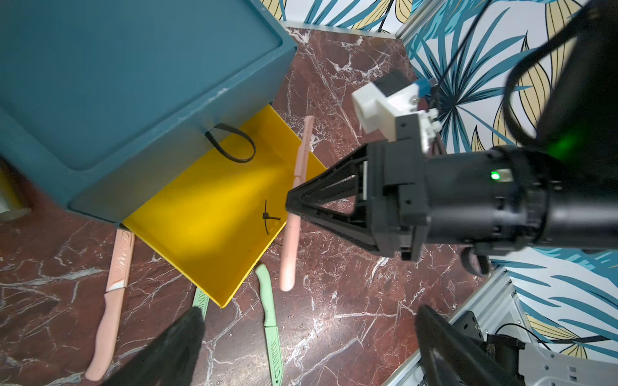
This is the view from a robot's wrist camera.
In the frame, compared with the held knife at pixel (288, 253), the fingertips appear lower.
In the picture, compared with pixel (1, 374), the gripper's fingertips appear higher.
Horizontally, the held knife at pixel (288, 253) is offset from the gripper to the left.
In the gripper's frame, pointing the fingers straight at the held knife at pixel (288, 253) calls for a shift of 1.6 cm left and 3.3 cm down.
